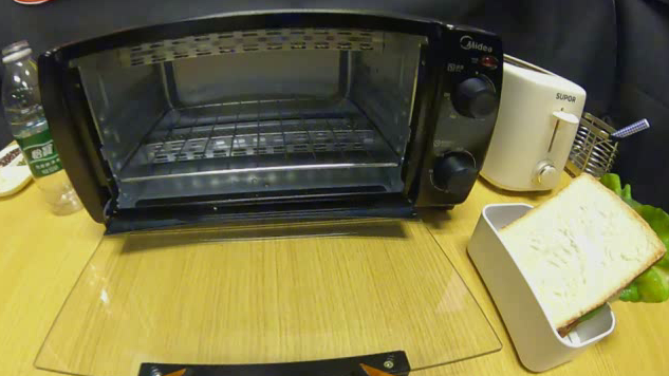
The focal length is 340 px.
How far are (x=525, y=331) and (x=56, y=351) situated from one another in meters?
0.32

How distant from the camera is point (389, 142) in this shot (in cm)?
30.6

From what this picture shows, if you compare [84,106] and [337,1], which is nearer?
[84,106]

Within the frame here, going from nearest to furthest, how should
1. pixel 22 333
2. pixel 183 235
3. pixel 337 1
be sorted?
pixel 22 333, pixel 183 235, pixel 337 1

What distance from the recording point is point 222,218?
25.7cm

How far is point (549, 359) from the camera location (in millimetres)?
158

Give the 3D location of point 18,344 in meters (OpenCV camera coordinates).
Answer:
(-0.229, 0.122, 0.137)

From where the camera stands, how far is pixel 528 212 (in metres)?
0.25

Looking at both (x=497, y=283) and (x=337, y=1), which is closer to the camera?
(x=497, y=283)

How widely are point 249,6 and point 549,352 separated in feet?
2.11

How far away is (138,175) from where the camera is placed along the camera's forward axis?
0.846ft

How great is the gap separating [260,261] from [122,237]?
134 millimetres

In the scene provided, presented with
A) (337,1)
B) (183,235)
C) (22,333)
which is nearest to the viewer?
(22,333)

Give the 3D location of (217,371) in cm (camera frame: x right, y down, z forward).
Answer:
(-5.5, 10.0, 13.3)

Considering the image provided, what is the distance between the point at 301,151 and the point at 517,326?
255 millimetres

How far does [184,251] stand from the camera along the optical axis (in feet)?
0.82

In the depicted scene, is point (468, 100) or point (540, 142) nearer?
point (468, 100)

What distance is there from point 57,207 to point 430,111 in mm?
364

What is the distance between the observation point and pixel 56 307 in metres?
0.18

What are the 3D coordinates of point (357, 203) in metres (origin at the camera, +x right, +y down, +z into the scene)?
(0.019, 0.014, 0.279)

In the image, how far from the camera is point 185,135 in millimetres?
338

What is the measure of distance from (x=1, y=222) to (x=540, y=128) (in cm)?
60.4

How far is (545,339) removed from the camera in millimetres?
158
